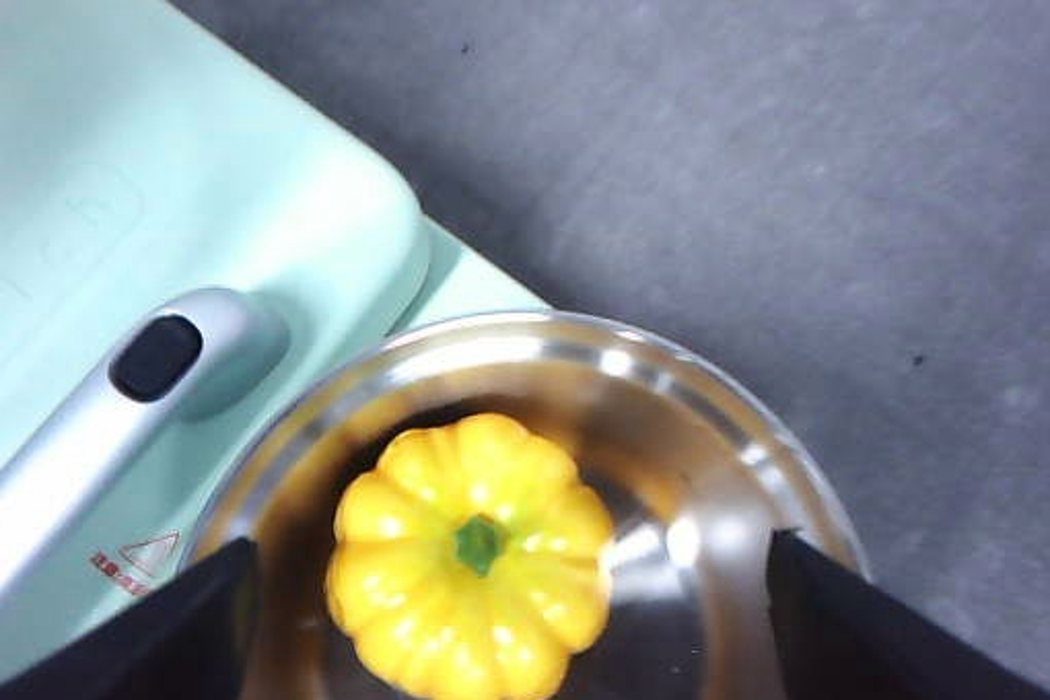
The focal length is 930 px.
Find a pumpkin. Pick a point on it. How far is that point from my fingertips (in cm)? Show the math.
Where the fingertips would meet: pixel (517, 566), depth ≈ 12.3 cm
Pumpkin: pixel (470, 558), depth ≈ 23.8 cm
Ahead = object depth − fingertip depth = 23.8 − 12.3 = 11.5 cm
Right of the fingertips ≈ -1.1 cm
Down from the fingertips ≈ 2.6 cm
Total distance = √(ahead² + right² + down²) = √(11.5² + (-1.1)² + 2.6²) = 11.8 cm
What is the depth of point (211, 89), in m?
0.287
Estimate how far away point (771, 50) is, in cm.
39.7
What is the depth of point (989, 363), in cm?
36.5
